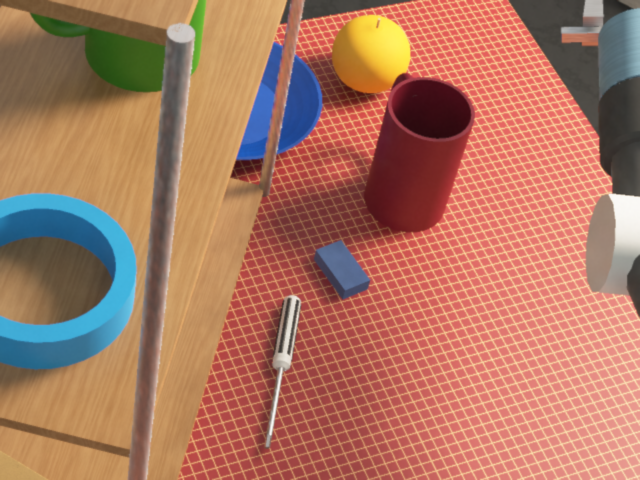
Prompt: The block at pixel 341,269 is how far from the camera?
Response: 118.1cm

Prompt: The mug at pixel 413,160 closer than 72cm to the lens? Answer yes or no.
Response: no

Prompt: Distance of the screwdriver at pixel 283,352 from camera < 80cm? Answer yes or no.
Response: no

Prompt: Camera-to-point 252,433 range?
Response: 108.9cm

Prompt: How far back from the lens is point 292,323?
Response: 113.9cm

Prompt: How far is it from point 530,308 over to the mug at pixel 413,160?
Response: 15.7cm

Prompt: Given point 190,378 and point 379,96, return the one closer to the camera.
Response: point 190,378

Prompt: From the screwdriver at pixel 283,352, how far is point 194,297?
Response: 8.5cm

